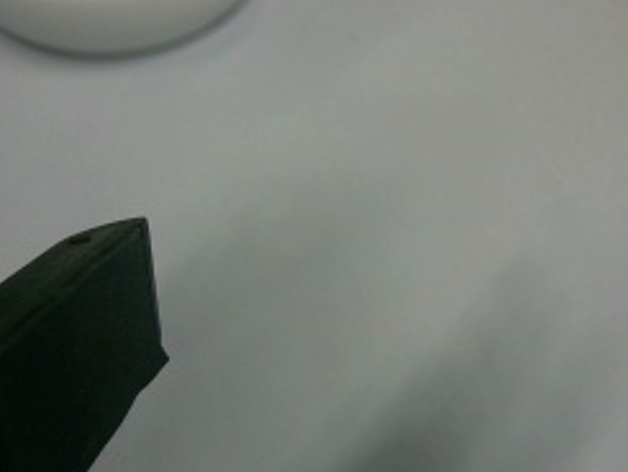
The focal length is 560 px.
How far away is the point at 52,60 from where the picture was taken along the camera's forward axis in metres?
0.217

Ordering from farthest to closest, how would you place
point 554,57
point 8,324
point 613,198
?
point 554,57 > point 613,198 > point 8,324

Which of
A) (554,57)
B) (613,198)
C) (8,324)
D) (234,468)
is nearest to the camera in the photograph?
(8,324)

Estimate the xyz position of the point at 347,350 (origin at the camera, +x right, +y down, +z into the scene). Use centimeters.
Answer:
(1.0, 3.3, 16.3)

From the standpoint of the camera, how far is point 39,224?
18.4cm

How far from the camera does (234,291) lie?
0.565 feet

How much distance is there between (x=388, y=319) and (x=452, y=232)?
0.123 feet

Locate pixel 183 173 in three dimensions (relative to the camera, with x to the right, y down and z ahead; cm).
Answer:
(-4.3, -2.1, 19.3)

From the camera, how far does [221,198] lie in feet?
0.616

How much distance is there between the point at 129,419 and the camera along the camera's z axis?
0.510 ft

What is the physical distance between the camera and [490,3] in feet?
0.760

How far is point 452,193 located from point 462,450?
0.082m

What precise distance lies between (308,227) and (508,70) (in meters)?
0.106

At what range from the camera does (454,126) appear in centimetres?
20.0

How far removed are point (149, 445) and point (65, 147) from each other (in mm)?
105

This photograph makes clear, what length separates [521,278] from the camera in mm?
172

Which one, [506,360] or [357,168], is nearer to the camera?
[506,360]

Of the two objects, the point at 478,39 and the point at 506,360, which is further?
the point at 478,39

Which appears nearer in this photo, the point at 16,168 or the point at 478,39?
the point at 16,168

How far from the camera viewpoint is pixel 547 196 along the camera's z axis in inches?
7.32

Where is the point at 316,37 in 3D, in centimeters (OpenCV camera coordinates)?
(0.2, -8.0, 22.3)

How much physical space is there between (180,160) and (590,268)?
142 millimetres
